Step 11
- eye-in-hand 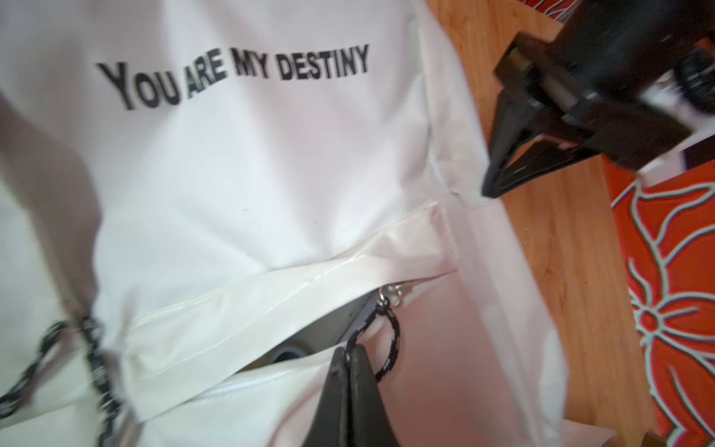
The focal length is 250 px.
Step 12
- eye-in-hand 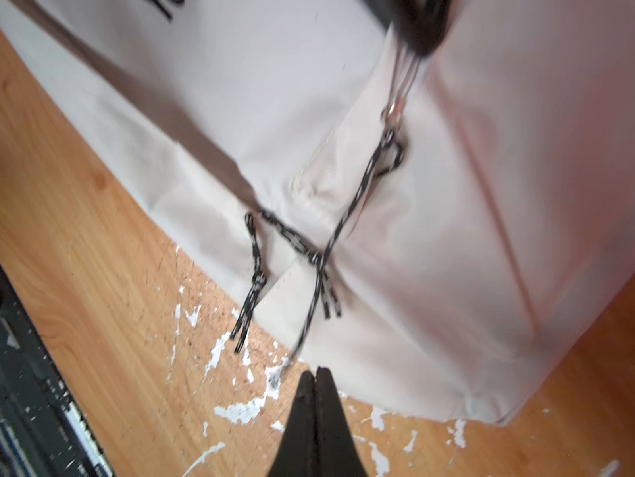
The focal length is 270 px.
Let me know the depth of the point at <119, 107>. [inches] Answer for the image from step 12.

About 6.0in

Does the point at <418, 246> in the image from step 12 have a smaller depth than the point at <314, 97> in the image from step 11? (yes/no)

Yes

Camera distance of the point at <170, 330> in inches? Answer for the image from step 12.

About 8.5in

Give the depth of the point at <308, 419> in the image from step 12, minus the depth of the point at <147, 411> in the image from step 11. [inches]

-2.2in

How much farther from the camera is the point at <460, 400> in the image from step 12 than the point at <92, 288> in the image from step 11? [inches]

0.9in

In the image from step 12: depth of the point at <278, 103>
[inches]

About 5.9in

